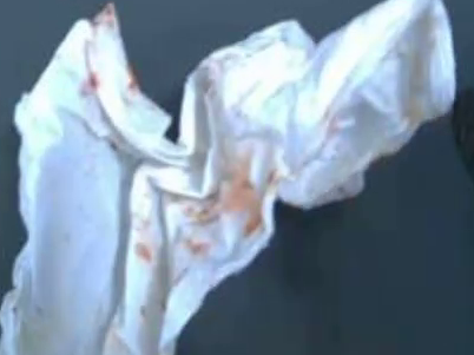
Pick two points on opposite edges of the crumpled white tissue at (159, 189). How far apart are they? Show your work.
Real size ≈ 6.4 cm
Edges: (38, 79), (245, 267)
Size in the image = √((245 − 38)² + (267 − 79)²) = 280 px
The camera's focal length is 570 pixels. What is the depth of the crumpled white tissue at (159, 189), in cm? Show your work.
Depth = focal length × real size / size in the image = 570 × 6.4 / 280 = 13.0 cm
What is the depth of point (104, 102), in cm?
14.9
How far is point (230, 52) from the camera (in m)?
0.141
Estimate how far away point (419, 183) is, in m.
0.169
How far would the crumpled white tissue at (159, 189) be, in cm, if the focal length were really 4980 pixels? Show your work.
Depth = focal length × real size / size in the image = 4980 × 6.4 / 280 = 113.8 cm
